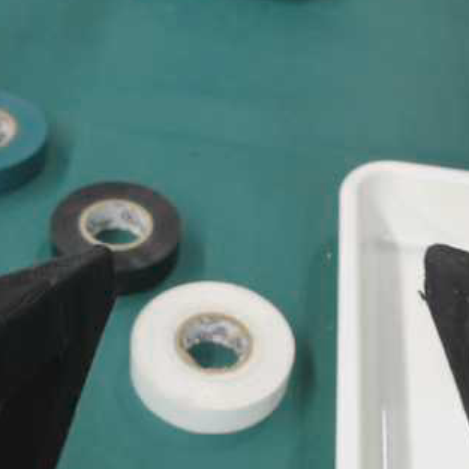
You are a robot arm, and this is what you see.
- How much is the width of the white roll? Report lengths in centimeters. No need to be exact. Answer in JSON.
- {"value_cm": 7}
